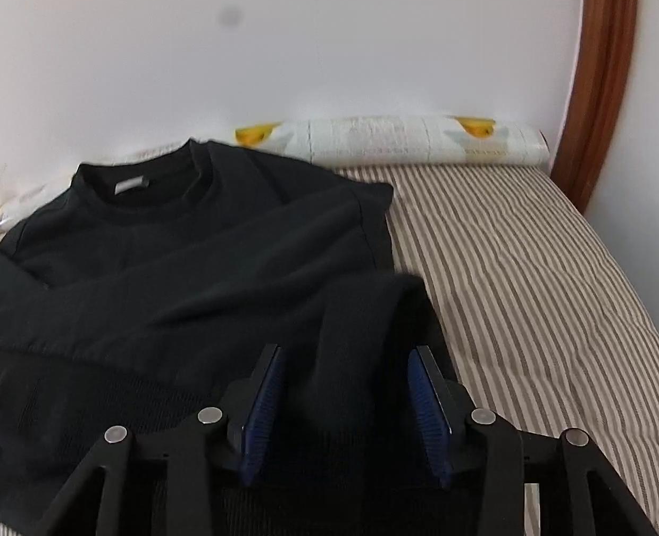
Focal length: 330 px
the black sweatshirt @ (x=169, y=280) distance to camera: 20.7 cm
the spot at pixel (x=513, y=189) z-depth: 29.5 cm
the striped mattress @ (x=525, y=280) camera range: 21.5 cm
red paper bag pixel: no red paper bag in this image
